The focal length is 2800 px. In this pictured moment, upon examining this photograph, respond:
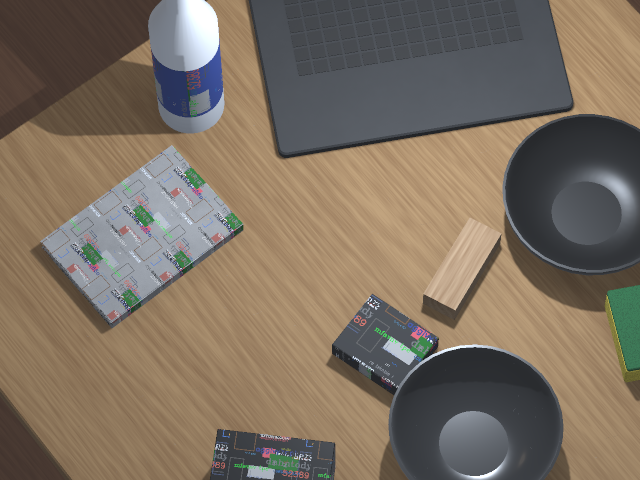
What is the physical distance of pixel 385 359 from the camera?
3.05 m

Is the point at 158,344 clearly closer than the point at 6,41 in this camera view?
Yes

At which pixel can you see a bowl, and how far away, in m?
(577, 194), 3.162 m

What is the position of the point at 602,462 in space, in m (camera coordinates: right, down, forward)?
(0.305, 0.241, 3.032)

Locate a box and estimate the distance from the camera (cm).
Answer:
(383, 344), 306.2 cm

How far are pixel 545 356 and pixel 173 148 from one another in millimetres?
483

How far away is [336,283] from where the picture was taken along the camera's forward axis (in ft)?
10.25

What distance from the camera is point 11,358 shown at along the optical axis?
3.09 m

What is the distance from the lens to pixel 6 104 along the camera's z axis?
3982mm

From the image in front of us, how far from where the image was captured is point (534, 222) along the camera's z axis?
3141mm

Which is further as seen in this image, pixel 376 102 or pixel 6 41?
pixel 6 41

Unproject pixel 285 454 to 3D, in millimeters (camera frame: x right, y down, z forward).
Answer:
(-36, 226, 2955)

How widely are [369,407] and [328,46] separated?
444 mm

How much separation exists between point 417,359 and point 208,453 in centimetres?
24.9

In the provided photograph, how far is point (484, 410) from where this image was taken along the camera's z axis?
10.018ft

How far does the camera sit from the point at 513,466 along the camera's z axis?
3.02m

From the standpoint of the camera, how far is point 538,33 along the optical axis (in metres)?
3.24

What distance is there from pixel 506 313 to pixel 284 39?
421 mm
